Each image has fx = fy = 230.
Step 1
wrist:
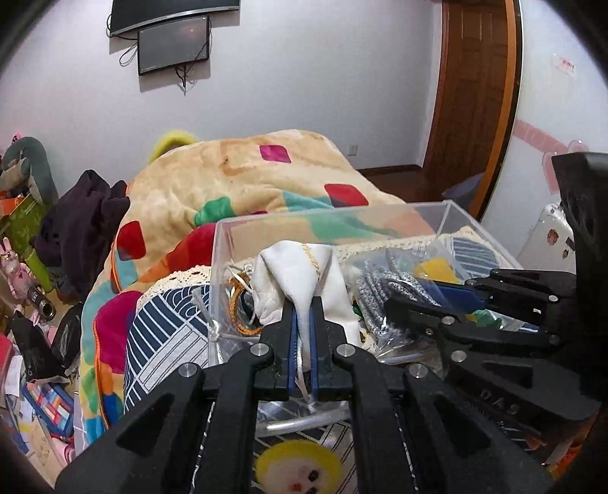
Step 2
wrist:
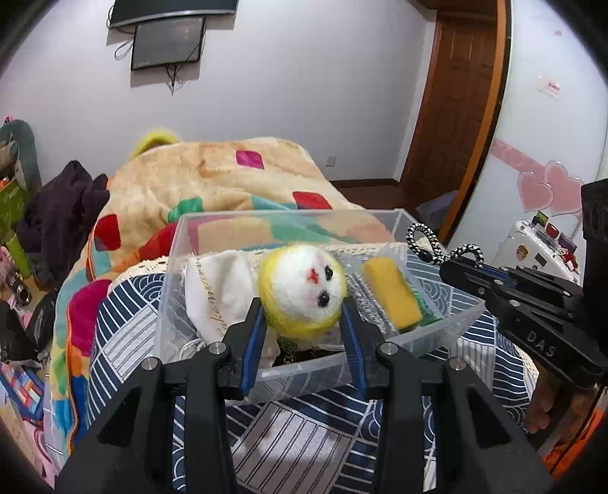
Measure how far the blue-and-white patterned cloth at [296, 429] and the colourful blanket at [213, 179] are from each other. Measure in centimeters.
around 56.3 cm
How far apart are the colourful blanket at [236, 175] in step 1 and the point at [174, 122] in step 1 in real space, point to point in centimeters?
around 91.9 cm
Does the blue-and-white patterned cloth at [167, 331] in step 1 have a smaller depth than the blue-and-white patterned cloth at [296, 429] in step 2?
no
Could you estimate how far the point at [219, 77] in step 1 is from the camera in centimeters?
around 99.4 cm
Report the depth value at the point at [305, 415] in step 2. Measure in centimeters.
around 14.0 cm
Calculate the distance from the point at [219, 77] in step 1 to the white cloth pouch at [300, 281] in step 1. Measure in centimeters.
around 138.7 cm
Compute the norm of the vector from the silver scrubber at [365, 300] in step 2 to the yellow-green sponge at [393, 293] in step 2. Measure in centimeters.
around 3.0 cm
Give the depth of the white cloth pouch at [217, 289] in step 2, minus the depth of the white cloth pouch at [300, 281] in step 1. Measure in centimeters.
2.1 cm
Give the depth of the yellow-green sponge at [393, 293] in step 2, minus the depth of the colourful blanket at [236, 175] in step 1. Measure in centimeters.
-36.5 cm
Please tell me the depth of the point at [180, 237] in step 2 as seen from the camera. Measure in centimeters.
around 17.3 cm
